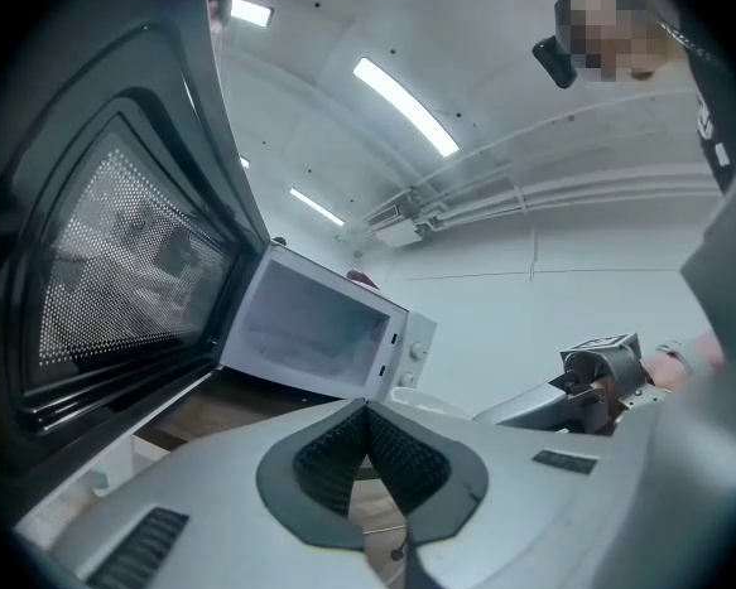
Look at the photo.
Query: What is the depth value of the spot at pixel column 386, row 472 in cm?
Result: 7
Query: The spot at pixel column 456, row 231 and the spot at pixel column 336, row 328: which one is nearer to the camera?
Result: spot at pixel column 336, row 328
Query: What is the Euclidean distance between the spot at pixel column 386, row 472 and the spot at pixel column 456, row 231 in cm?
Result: 333
